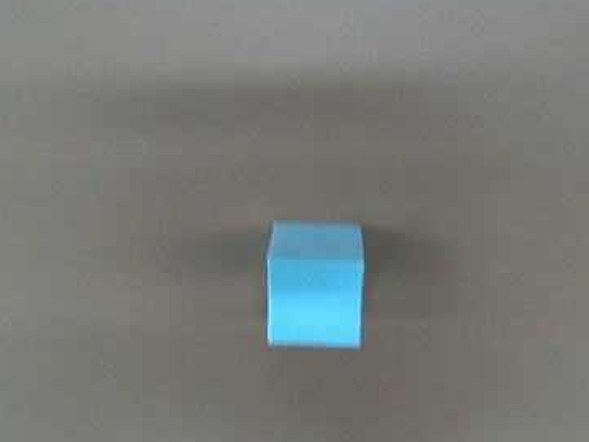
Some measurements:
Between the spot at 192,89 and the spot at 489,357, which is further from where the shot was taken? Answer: the spot at 489,357
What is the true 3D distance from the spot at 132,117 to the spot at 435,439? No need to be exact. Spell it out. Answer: thirty-three centimetres
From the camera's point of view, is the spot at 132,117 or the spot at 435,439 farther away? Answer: the spot at 435,439
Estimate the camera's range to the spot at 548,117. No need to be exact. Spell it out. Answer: forty centimetres
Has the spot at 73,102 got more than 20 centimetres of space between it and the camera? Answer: yes
